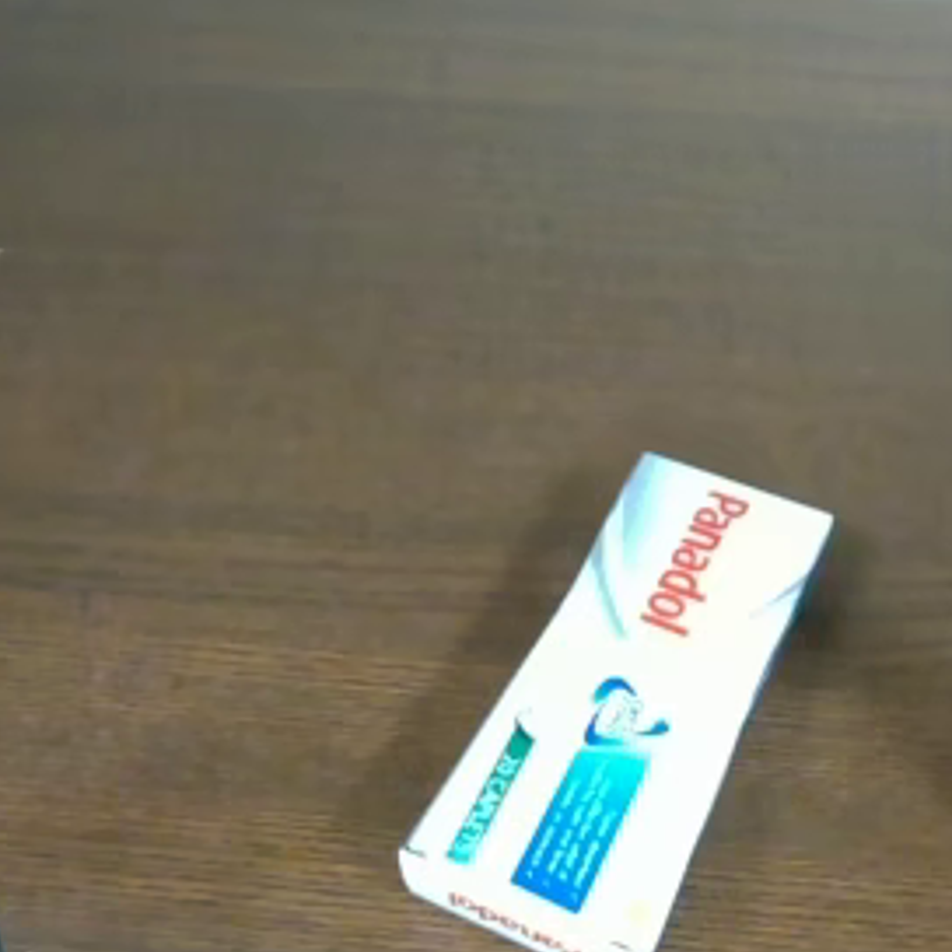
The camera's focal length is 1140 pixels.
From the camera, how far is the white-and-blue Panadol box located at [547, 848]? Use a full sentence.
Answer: Along the camera's viewing axis, the white-and-blue Panadol box located at [547, 848] is 21.4 centimetres out.
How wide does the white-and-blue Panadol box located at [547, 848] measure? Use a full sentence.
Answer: The true width of the white-and-blue Panadol box located at [547, 848] is 4.6 centimetres.
